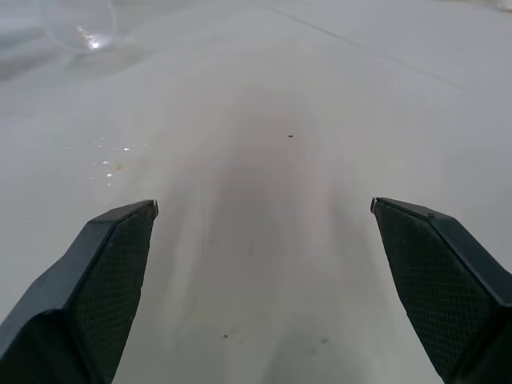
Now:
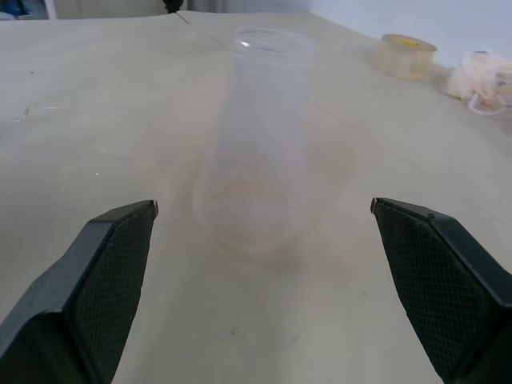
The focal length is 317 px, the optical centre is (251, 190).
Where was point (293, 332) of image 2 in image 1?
[300, 334]
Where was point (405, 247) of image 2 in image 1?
on the gripper
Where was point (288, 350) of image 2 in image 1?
[292, 363]
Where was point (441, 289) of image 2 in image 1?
on the gripper
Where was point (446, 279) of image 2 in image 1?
on the gripper
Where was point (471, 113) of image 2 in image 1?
out of view
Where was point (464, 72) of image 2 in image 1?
out of view
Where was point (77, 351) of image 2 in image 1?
on the gripper
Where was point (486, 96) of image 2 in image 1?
out of view
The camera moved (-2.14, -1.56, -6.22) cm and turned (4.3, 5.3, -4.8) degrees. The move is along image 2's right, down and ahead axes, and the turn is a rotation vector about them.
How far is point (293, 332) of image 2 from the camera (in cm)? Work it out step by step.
In image 1: (300, 334)
Lens distortion: small
With the camera's turn undone = (300, 334) rotated by (-4.3, -5.3, 4.8) degrees = (258, 365)
Shift in x = 258 - 293 = -35 px
Pixels from centre = 258 - 251 = 7 px
Depth = (focal length * move right - pixels from centre * move ahead) / shift = (317 * (-2.14) - 7 * (-6.22)) / (-35) = (-678.38 - (-43.54)) / (-35) = -634.84 / (-35) = 18.1 cm
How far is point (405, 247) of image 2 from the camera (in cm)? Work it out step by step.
In image 1: it moves with the camera, so can't triangulate
Depth ≈ 8.4 cm
